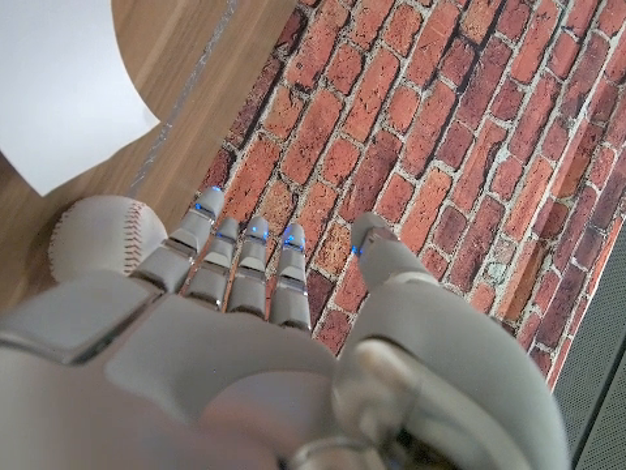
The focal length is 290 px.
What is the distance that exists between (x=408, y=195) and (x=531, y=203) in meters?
0.294

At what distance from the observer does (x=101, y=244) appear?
16.5 centimetres

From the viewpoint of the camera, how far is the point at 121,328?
5.7cm

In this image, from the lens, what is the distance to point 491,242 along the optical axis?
67.5 cm

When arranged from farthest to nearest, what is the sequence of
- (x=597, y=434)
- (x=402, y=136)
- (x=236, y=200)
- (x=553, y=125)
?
1. (x=597, y=434)
2. (x=553, y=125)
3. (x=402, y=136)
4. (x=236, y=200)

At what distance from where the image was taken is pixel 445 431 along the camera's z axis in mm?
44

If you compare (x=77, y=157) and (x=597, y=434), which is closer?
(x=77, y=157)

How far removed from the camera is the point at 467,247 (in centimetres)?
66.1

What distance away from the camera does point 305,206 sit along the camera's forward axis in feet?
1.889

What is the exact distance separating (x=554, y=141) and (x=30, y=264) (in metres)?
0.922

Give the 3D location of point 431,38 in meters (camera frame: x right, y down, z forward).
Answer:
(0.241, -0.377, 0.644)

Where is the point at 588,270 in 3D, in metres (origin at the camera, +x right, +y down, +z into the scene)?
(0.638, 0.079, 0.744)

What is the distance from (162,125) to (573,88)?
34.51 inches

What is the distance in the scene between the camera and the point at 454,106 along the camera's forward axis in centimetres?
65.3

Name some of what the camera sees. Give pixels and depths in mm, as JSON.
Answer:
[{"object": "baseball", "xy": [102, 235], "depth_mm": 167}]

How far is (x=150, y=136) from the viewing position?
0.816 ft

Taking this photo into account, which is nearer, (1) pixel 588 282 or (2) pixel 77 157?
(2) pixel 77 157

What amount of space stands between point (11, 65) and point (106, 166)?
0.340 ft
